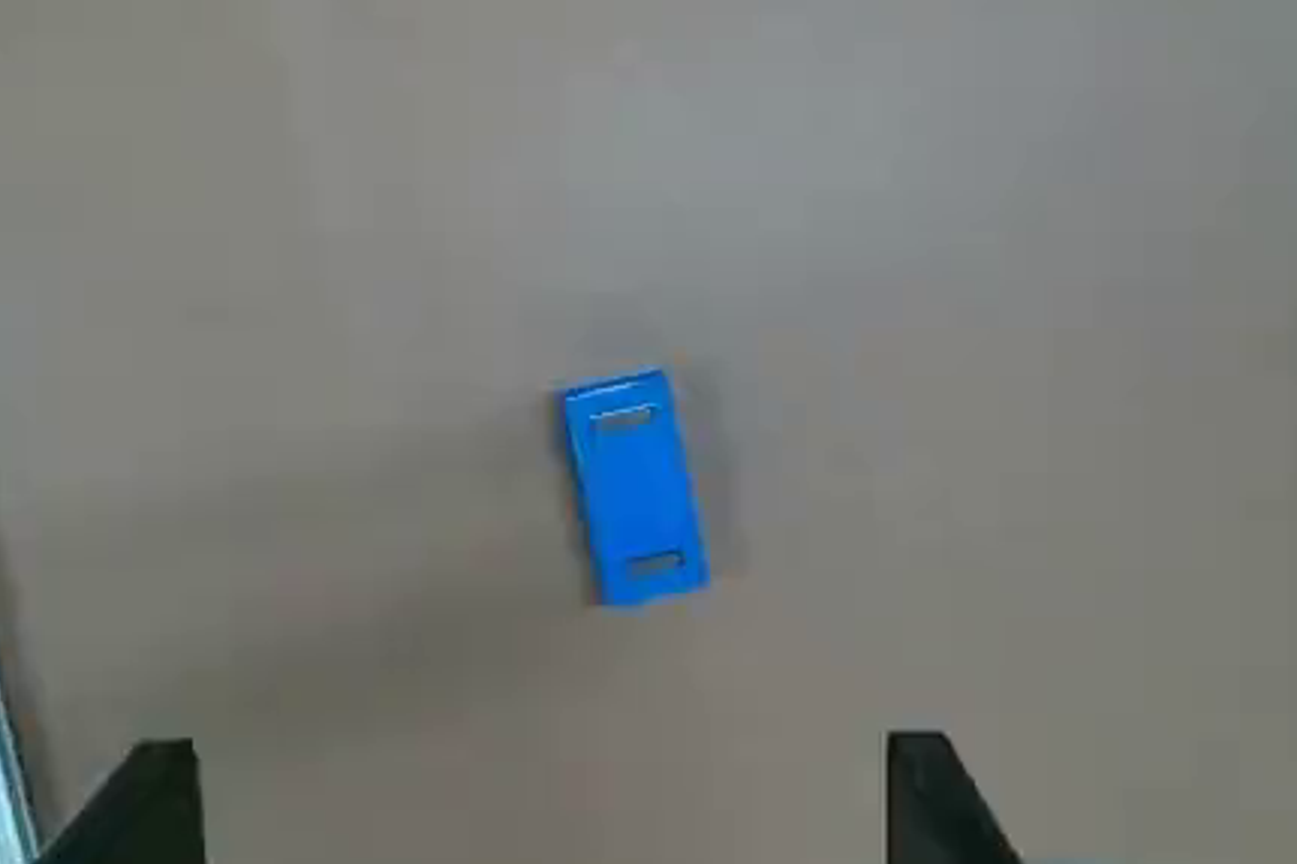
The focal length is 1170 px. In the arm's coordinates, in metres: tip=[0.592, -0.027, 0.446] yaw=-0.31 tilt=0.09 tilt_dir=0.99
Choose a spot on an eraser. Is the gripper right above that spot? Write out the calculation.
Eraser: at (636, 486)
Where the gripper would land: (582, 425)
Gap right in the picture ≈ 0.026 m
Gap up in the picture ≈ -0.029 m
Picture right, in the arm's axes = (cos(yaw), sin(yaw)) = (cos(-0.31), sin(-0.31)) = (0.952, -0.305)
Picture up, in the arm's axes = (-sin(yaw), cos(yaw)) = (0.305, 0.952)
Move = gap right × picture right + gap up × picture up = 0.026 × (0.952, -0.305) + (-0.029) × (0.305, 0.952) = (0.016, -0.036) m
New position = tip + move = (0.592, -0.027) + (0.016, -0.036) = (0.608, -0.063) m
Distance to move = √(0.016² + (-0.036)²) = 0.039 m
Lined up (within 0.02 m)? 0.039 ≥ 0.02, so no
